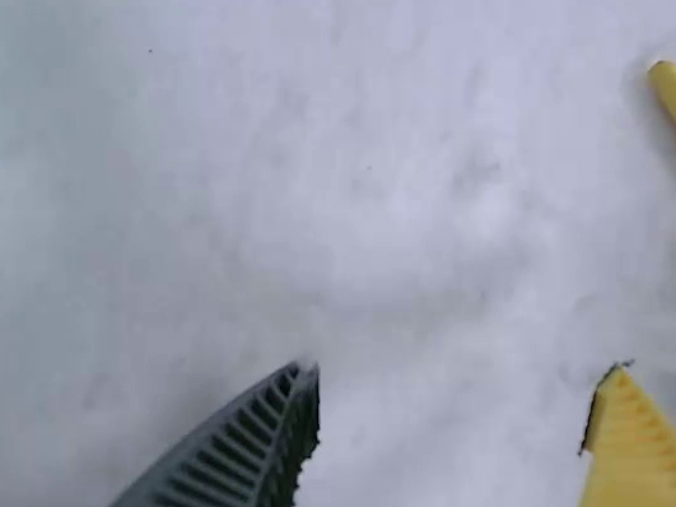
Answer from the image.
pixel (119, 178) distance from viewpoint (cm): 14.3
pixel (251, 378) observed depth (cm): 14.0
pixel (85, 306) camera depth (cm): 14.2
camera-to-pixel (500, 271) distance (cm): 14.1
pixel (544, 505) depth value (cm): 13.9
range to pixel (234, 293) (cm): 14.1
